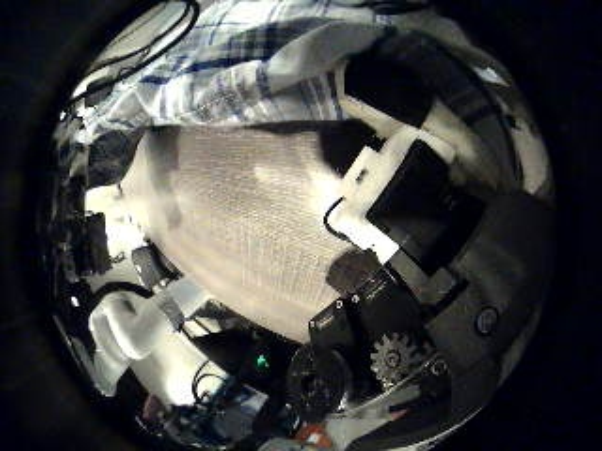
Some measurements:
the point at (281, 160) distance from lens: 8.6 centimeters
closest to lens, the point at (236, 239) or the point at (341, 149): the point at (341, 149)
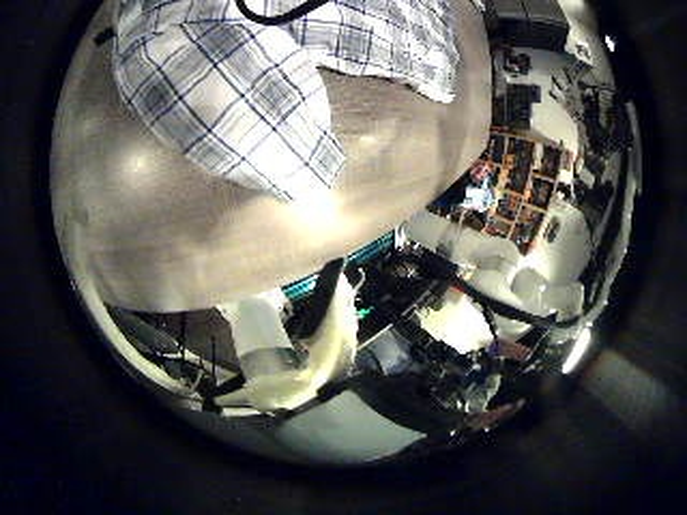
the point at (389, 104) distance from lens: 19.0 centimeters
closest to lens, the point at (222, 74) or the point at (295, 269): the point at (222, 74)
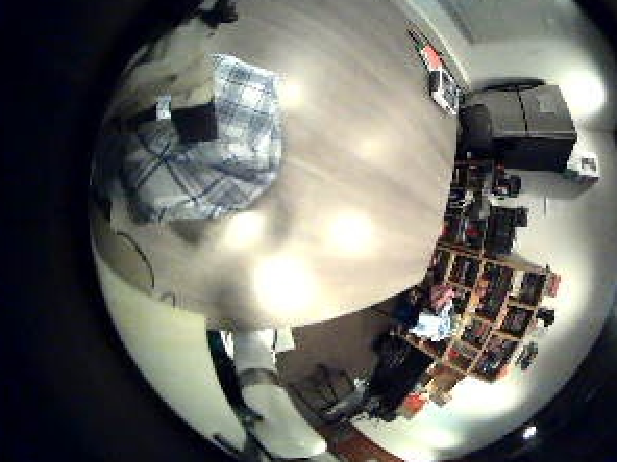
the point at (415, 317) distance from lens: 146.1 centimeters
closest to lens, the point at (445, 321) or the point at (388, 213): the point at (388, 213)
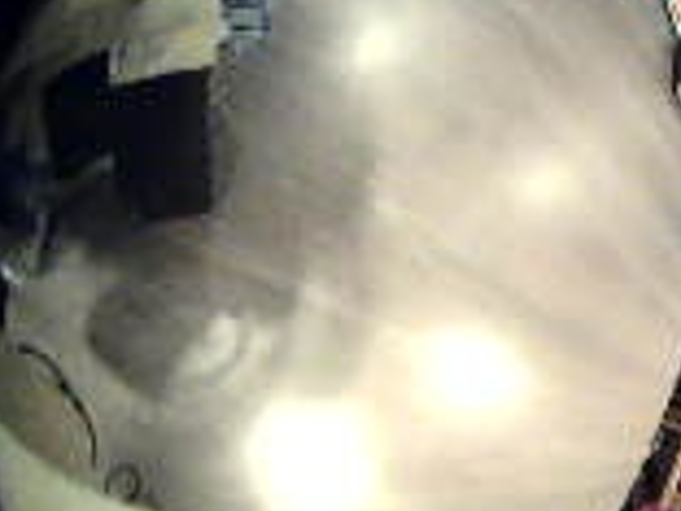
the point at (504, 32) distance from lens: 23.2 centimeters
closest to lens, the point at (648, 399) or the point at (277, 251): the point at (277, 251)
